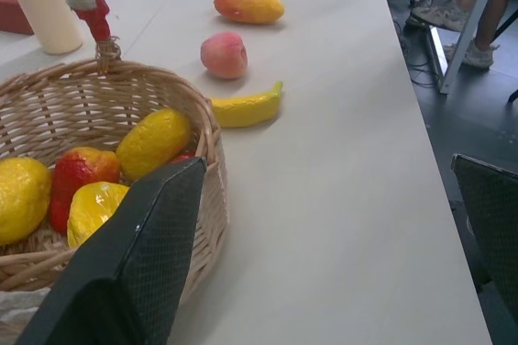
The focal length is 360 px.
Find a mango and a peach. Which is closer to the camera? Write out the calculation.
Mango: pixel (243, 6), depth ≈ 55.2 cm
Peach: pixel (225, 58), depth ≈ 43.8 cm
Compare the depths: 43.8 < 55.2
Closer: peach
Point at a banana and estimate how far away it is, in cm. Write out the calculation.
Location: (248, 110)
Endpoints: (247, 96), (254, 124)
Size in the image = √((254 - 247)² + (124 - 96)²) = 29 px
Physical size ≈ 3.1 cm
Distance = focal length · physical size / size in the image = 360 · 3.1 / 29 = 38.5 cm
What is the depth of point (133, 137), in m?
0.30
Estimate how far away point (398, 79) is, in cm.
47.6
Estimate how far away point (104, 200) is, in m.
0.25
